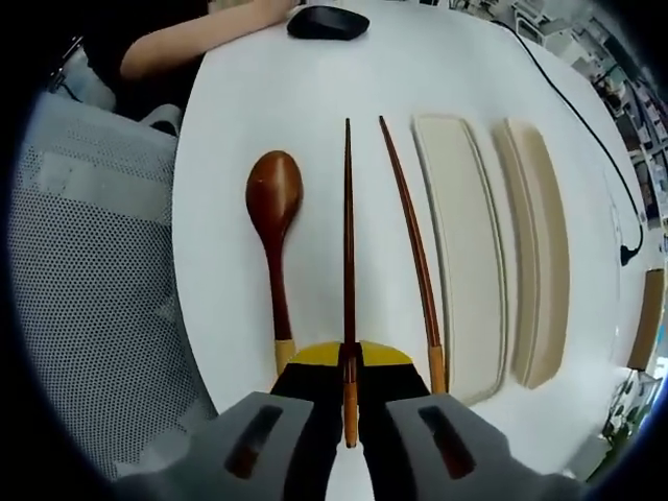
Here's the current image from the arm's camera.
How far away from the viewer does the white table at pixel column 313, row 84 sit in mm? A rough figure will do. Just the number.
160
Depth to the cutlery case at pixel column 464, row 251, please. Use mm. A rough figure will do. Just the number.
139
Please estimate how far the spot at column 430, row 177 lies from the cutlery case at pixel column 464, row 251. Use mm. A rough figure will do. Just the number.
57
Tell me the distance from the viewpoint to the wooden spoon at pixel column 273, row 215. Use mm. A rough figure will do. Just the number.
134
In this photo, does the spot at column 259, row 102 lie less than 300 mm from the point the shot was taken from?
yes
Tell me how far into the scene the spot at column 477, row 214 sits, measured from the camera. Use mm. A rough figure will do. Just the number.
142
